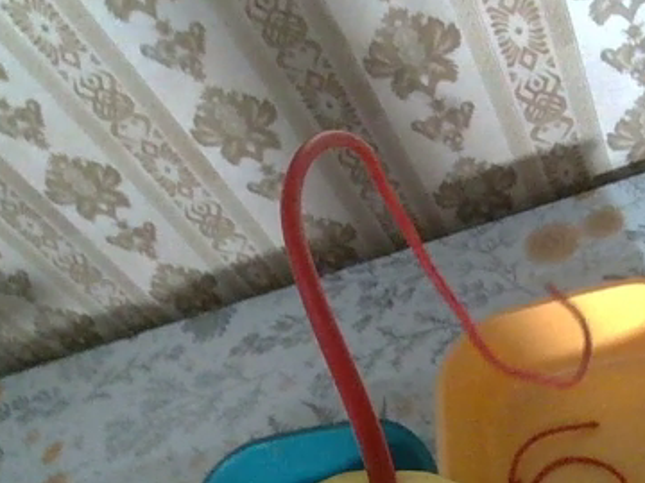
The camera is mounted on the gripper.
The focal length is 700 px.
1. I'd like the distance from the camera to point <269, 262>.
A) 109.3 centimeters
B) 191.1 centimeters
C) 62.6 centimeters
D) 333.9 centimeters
C)
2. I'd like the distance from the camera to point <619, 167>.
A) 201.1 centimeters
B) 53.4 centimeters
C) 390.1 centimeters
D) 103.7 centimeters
B)
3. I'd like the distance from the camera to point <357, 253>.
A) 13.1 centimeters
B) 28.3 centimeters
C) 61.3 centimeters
C)
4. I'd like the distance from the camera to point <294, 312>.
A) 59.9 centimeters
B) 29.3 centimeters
A)
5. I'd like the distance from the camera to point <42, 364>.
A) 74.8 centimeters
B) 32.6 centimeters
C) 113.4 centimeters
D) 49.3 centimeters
A)
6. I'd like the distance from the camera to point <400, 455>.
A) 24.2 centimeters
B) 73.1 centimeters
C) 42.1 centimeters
C)
